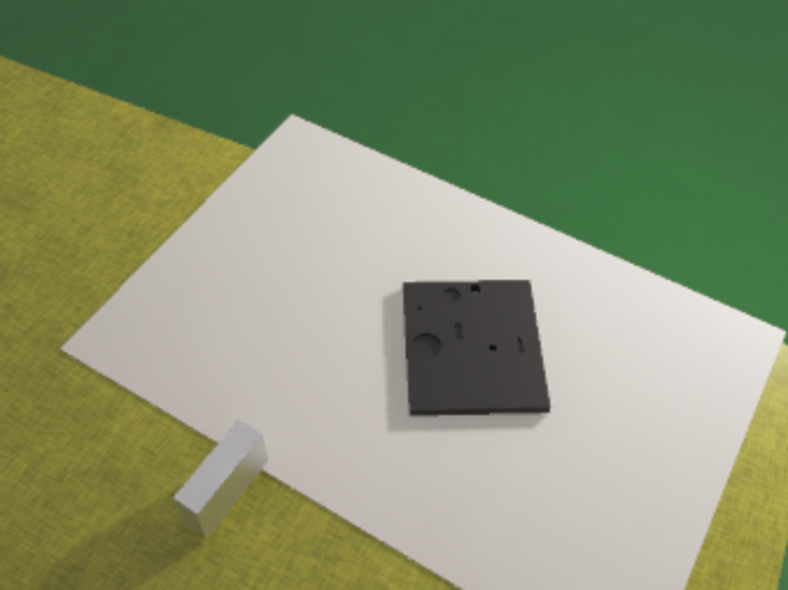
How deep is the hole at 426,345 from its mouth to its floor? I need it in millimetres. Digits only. 5
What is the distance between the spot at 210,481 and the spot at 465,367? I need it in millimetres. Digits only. 291
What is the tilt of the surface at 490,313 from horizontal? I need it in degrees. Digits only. 0
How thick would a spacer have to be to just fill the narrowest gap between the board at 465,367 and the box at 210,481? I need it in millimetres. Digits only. 150
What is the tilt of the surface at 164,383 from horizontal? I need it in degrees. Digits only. 0
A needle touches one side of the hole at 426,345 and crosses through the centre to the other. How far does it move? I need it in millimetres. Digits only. 32
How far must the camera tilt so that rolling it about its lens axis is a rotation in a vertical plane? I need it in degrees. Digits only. 54
